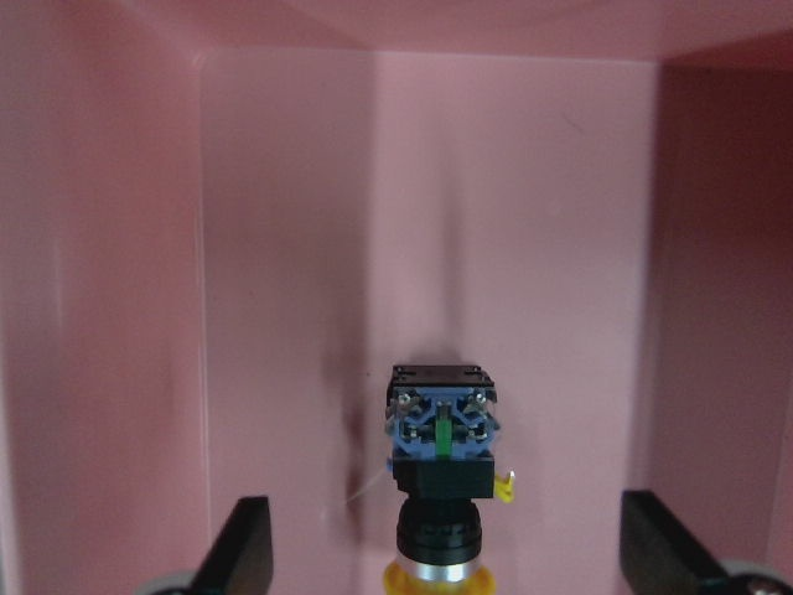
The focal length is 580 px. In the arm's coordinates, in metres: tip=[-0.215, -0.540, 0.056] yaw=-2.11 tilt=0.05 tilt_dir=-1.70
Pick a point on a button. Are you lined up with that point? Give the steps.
Button: at (442, 479)
Going straight down, the gripper lands at: (434, 476)
Offset right in the image ≈ 0.003 m
Offset up in the image ≈ -0.001 m
Image right, in the arm's axes = (cos(yaw), sin(yaw)) = (cos(-2.11), sin(-2.11)) = (-0.513, -0.858)
Image up, in the arm's axes = (-sin(yaw), cos(yaw)) = (0.858, -0.513)
Move = offset right × image right + offset up × image up = 0.003 × (-0.513, -0.858) + (-0.001) × (0.858, -0.513) = (-0.002, -0.002) m
Target = tip + move = (-0.215, -0.540) + (-0.002, -0.002) = (-0.217, -0.542) m
Distance to move = √((-0.002)² + (-0.002)²) = 0.003 m
Lined up (within 0.02 m)? 0.003 < 0.02, so yes
